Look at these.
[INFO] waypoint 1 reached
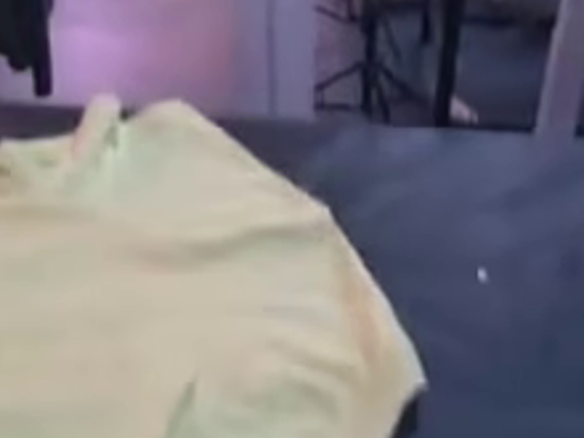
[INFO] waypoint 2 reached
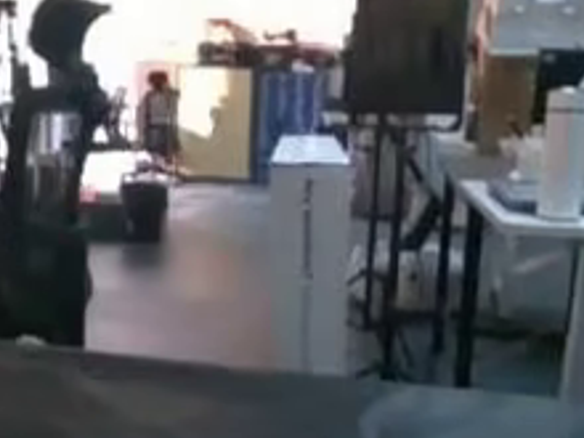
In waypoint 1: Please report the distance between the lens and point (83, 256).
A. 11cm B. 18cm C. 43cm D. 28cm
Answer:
C
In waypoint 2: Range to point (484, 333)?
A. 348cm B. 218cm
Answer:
A
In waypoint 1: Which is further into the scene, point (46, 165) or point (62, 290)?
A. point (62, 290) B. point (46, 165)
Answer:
B
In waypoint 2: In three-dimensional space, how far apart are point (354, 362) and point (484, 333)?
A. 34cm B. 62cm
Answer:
B
